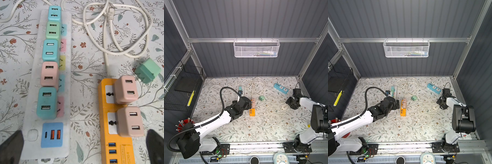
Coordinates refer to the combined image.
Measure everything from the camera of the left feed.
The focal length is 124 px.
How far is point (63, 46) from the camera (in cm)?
27.8
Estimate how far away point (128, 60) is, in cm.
32.1
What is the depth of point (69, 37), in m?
0.291
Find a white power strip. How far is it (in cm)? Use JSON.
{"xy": [30, 89], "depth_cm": 22.9}
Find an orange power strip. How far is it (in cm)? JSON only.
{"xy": [103, 105], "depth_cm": 23.5}
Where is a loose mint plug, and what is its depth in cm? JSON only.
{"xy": [147, 70], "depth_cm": 28.4}
